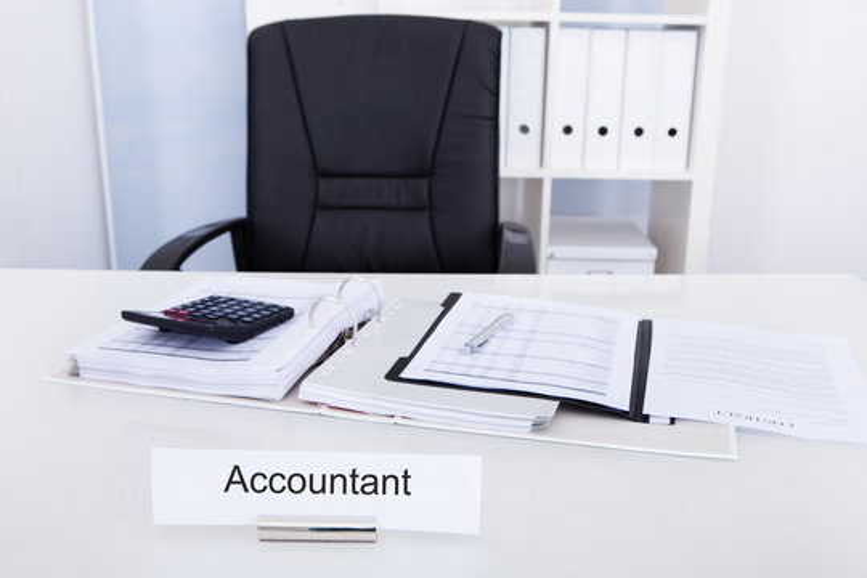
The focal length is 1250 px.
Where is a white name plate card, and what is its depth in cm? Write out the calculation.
Pixel: (318, 487)
Edges: (154, 484), (479, 493)
Size in the image = √((479 - 154)² + (493 - 484)²) = 325 px
True size ≈ 26.7 cm
Distance = focal length · true size / size in the image = 1250 · 26.7 / 325 = 102.7 cm
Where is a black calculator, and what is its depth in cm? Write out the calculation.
Pixel: (217, 317)
Edges: (124, 318), (294, 313)
Size in the image = √((294 - 124)² + (318 - 313)²) = 170 px
True size ≈ 17.8 cm
Distance = focal length · true size / size in the image = 1250 · 17.8 / 170 = 130.9 cm
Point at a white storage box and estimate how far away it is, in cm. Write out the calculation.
Pixel: (598, 246)
Edges: (549, 241), (655, 252)
Size in the image = √((655 - 549)² + (252 - 241)²) = 107 px
True size ≈ 22.7 cm
Distance = focal length · true size / size in the image = 1250 · 22.7 / 107 = 265.2 cm
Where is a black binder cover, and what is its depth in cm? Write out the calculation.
Pixel: (636, 370)
Edges: (402, 357), (646, 379)
Size in the image = √((646 - 402)² + (379 - 357)²) = 245 px
True size ≈ 25.3 cm
Distance = focal length · true size / size in the image = 1250 · 25.3 / 245 = 129.1 cm
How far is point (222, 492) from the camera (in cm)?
103.2
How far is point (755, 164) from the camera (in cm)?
308.6
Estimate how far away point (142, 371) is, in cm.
125.9
